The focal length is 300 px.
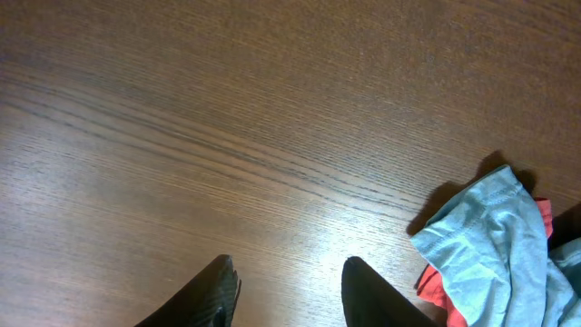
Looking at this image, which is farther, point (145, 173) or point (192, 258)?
point (192, 258)

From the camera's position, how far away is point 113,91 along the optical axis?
0.729 feet

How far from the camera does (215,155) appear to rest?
0.794 feet

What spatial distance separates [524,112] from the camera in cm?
22.7

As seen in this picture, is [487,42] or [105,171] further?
[105,171]

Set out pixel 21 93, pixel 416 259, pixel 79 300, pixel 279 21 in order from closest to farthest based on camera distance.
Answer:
pixel 279 21, pixel 21 93, pixel 416 259, pixel 79 300

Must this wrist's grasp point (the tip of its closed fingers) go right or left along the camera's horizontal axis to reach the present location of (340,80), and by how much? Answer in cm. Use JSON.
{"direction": "right", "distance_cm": 4.0}

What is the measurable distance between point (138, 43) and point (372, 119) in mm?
182

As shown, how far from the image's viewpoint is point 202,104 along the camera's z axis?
22.6 centimetres

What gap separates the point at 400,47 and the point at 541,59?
0.340 feet

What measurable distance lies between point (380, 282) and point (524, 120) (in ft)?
0.767

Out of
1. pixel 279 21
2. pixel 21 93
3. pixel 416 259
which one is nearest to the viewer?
pixel 279 21

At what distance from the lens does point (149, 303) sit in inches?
12.09

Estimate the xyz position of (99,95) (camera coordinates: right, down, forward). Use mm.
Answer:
(-144, -51, 224)

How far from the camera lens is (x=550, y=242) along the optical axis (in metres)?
0.273

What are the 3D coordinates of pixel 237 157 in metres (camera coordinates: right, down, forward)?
(-0.041, -0.004, 0.243)

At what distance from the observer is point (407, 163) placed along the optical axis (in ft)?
0.799

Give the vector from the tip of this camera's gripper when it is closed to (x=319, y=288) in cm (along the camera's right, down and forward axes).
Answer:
(3.2, 9.2, 20.2)

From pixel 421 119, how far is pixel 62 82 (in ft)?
0.906

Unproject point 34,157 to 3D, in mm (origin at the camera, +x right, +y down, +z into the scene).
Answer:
(-212, -4, 244)

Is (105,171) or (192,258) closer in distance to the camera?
(105,171)

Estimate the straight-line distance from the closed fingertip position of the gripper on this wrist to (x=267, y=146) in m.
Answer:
0.152

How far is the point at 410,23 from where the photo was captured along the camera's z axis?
0.667 ft

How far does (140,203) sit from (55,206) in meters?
0.078

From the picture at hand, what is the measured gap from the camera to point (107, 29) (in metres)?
0.206

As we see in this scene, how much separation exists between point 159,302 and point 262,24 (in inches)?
11.35

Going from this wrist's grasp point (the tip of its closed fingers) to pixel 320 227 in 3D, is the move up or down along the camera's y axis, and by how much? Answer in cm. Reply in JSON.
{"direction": "down", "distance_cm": 2.4}
